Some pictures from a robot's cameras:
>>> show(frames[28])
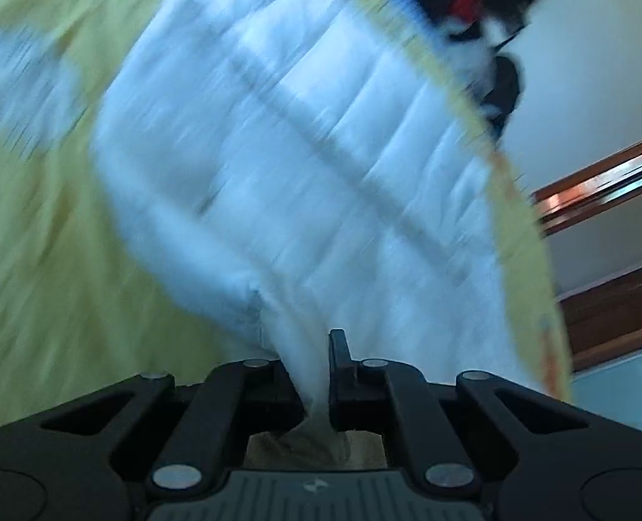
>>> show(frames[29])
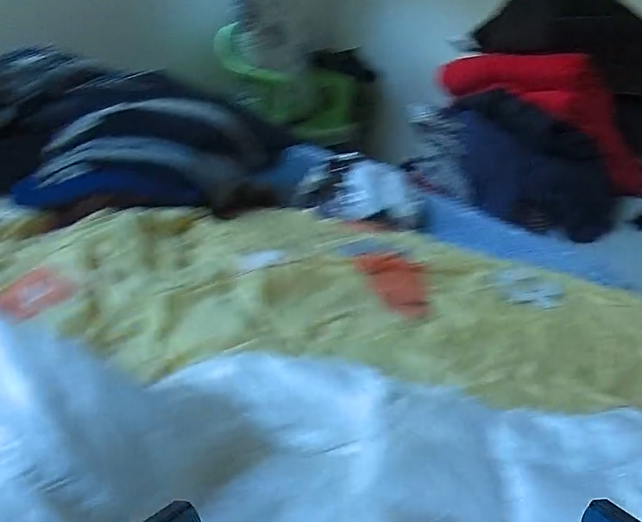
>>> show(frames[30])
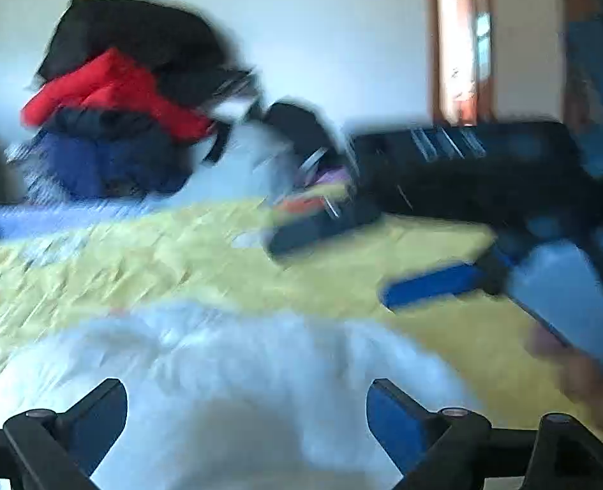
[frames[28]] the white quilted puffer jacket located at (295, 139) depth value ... 333 millimeters
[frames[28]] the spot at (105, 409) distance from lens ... 82 millimeters
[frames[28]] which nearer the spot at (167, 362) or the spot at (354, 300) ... the spot at (167, 362)
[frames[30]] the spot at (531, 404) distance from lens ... 332 millimeters
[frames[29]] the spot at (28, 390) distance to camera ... 233 millimeters
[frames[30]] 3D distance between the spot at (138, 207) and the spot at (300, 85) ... 1479 millimeters
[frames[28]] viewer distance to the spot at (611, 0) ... 1701 millimeters
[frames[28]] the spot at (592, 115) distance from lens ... 2026 millimeters
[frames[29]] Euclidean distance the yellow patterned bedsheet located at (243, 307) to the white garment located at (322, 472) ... 228 millimeters
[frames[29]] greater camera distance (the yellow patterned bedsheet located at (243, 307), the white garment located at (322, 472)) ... the yellow patterned bedsheet
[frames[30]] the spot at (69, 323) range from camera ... 447 millimeters
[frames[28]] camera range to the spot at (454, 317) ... 434 millimeters
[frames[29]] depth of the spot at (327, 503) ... 315 millimeters
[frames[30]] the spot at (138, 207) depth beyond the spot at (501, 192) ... 634 millimeters
